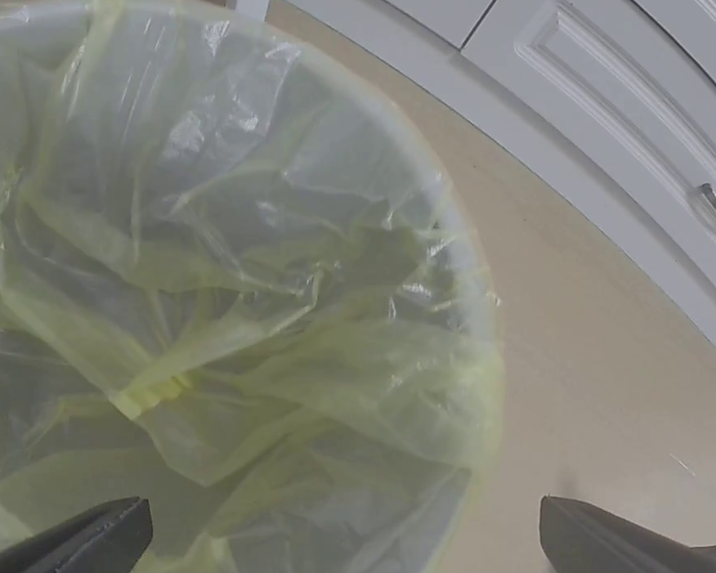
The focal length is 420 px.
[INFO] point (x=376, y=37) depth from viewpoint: 21.1in
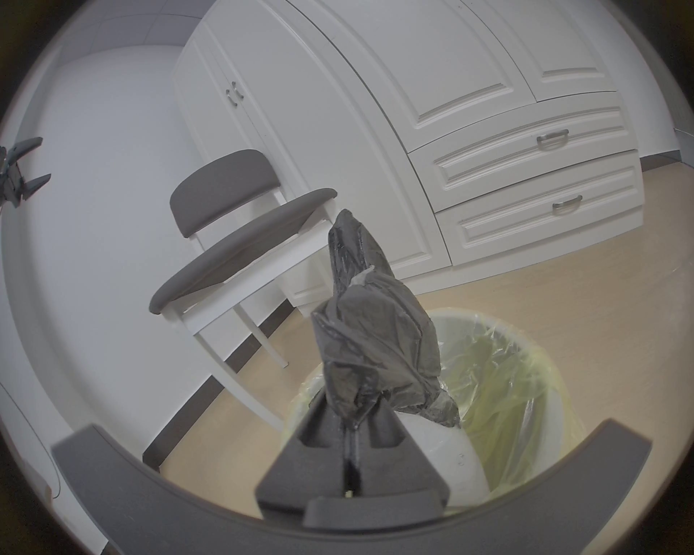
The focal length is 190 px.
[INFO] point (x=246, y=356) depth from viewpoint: 35.4in
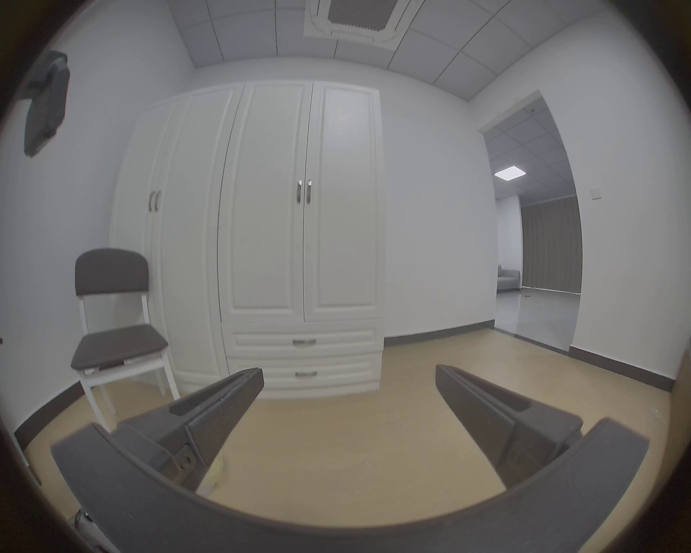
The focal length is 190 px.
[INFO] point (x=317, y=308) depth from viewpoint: 33.7in
